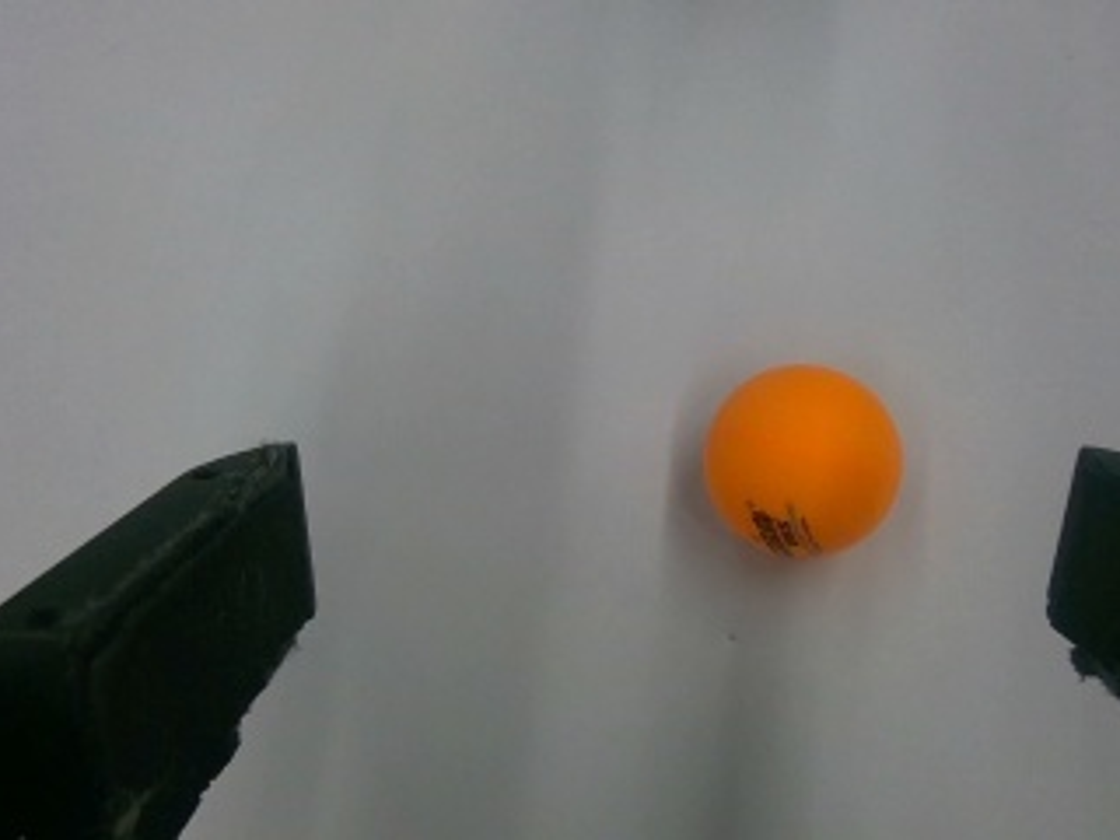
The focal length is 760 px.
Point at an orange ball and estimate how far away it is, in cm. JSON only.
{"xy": [799, 442], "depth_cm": 14.8}
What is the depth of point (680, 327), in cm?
19.9
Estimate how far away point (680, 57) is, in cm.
21.9
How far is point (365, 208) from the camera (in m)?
0.22
